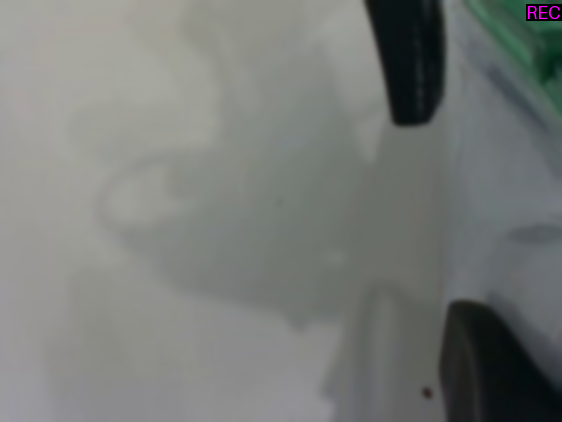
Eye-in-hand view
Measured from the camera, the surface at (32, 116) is twelve inches away.
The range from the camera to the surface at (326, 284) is ten inches.
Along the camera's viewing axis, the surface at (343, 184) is eleven inches out.
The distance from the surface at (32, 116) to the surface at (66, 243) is three inches.
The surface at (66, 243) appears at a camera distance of eleven inches.
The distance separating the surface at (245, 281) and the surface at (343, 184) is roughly three inches.
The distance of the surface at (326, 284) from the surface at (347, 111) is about four inches.
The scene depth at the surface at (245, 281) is ten inches.
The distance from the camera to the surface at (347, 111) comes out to twelve inches.
